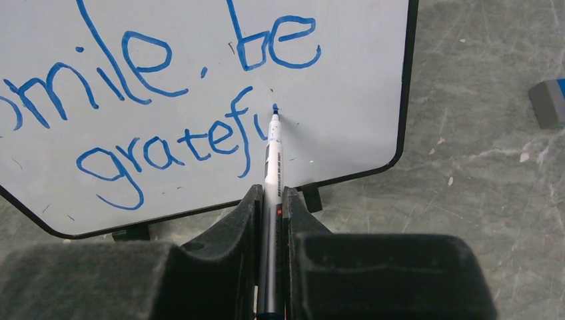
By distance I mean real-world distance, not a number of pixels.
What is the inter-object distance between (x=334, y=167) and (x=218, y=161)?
9.1 cm

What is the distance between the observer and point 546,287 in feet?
0.797

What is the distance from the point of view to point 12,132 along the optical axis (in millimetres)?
176

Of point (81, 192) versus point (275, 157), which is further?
point (81, 192)

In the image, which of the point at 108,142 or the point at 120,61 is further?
the point at 108,142

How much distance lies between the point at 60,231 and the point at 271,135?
203mm

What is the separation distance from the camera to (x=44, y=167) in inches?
7.72

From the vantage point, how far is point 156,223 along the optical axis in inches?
10.52

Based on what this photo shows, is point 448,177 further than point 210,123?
Yes

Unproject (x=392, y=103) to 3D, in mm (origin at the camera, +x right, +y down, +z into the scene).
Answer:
(73, -38, 201)

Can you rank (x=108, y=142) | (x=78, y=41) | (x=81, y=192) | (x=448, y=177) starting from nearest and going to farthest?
(x=78, y=41) → (x=108, y=142) → (x=81, y=192) → (x=448, y=177)

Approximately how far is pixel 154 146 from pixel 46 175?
8.1 cm

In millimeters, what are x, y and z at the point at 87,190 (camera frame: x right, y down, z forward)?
(-150, 24, 214)

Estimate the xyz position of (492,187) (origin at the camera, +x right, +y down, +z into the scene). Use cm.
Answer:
(18.9, 2.7, 26.5)

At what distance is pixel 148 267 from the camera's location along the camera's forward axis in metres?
0.034

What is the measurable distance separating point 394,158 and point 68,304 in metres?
0.233

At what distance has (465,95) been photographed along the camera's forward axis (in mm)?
288

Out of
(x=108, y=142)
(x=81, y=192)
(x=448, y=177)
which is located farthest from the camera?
(x=448, y=177)

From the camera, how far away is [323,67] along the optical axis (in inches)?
6.96

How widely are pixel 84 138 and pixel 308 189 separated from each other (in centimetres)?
16.2

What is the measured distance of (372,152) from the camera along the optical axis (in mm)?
227

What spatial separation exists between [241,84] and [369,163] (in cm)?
12.1

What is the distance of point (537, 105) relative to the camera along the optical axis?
27.7 cm
